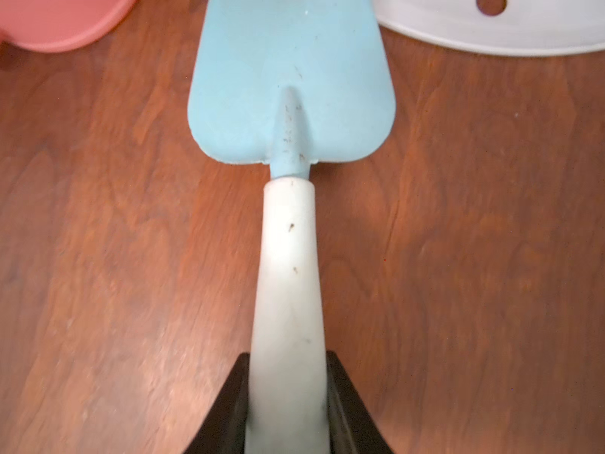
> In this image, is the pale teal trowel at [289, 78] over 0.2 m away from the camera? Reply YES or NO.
NO.
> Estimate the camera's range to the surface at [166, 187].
Roughly 0.113 m from the viewpoint.
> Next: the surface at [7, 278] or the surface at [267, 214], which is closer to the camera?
The surface at [267, 214] sits closer.
